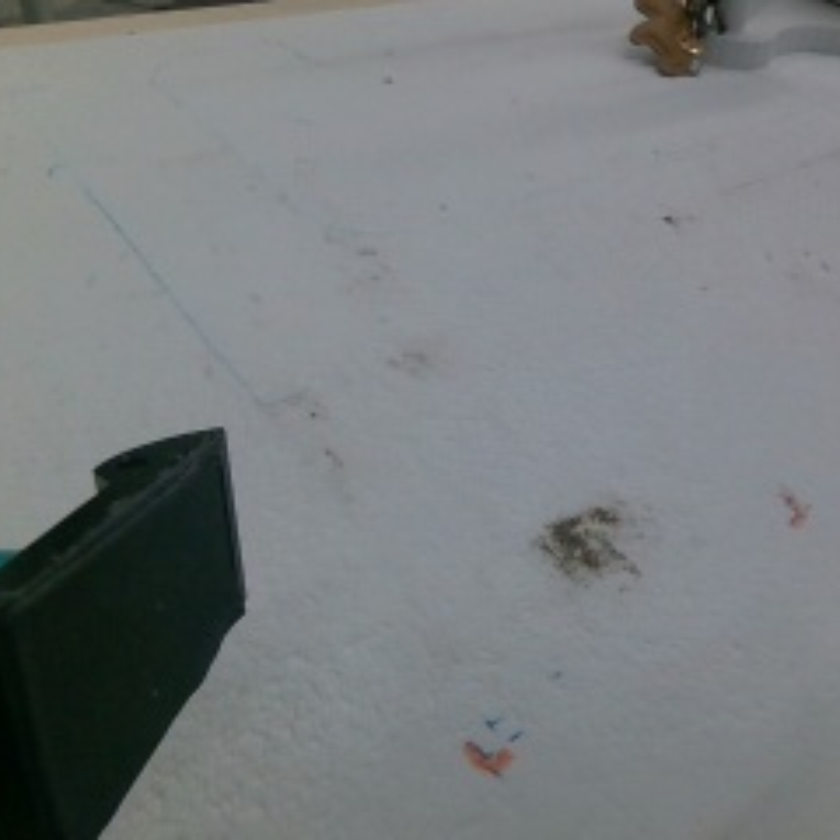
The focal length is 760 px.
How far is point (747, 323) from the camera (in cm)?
24.6
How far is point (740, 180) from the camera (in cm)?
32.0
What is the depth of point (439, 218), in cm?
26.9
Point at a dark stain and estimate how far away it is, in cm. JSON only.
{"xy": [579, 547], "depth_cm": 17.5}
